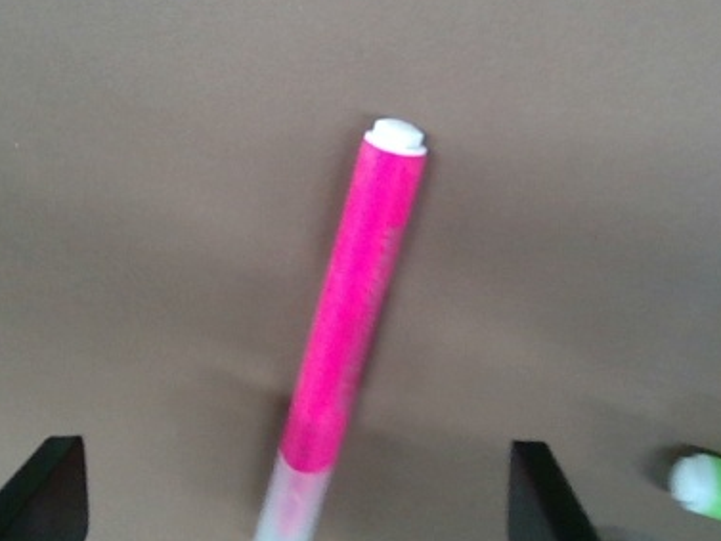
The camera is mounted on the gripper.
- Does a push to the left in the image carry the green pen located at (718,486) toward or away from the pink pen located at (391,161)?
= toward
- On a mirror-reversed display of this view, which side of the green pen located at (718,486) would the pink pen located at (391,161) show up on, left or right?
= right
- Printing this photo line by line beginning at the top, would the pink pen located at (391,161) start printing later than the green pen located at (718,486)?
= no
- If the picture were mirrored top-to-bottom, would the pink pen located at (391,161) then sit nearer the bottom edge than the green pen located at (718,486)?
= yes
